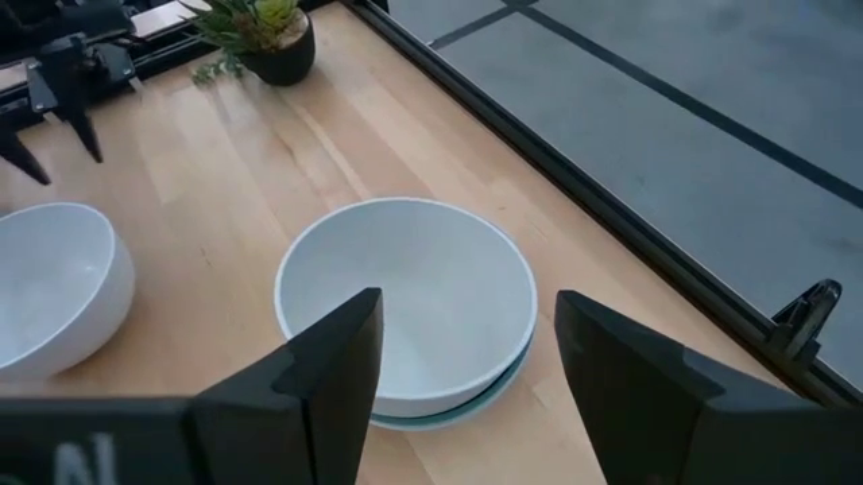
Question: Along the tool's pointing axis, how far past the tip is the white bowl seen at (x=68, y=271)?
Answer: 256 millimeters.

Question: How far do the fingertips need to slide left or right to match up with the white bowl seen at (x=68, y=271)?
Answer: Left by 337 millimeters.

